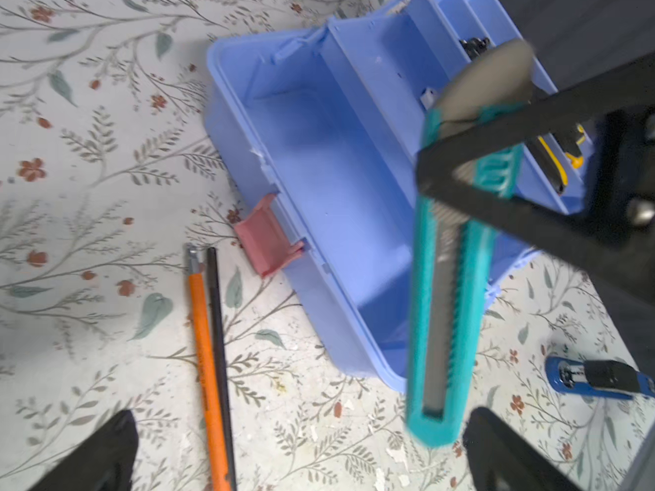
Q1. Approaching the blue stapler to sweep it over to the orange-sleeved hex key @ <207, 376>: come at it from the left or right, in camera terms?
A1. right

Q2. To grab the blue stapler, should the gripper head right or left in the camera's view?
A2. right

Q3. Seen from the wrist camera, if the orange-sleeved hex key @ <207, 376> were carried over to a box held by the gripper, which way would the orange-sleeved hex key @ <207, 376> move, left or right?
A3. right

